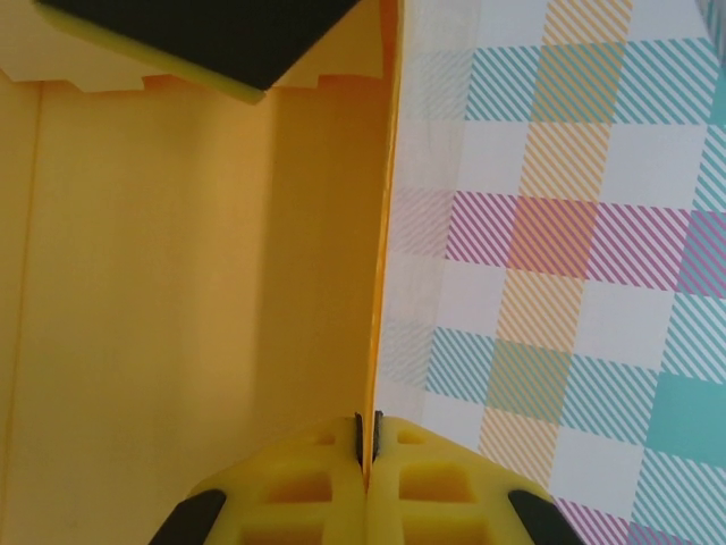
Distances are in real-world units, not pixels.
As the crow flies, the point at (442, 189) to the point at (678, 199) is 25cm.
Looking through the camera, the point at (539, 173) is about 52cm away.
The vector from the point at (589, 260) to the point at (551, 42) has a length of 25cm.
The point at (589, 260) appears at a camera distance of 50cm.
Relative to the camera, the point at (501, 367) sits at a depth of 55cm.
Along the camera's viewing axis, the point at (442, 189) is 51cm out.
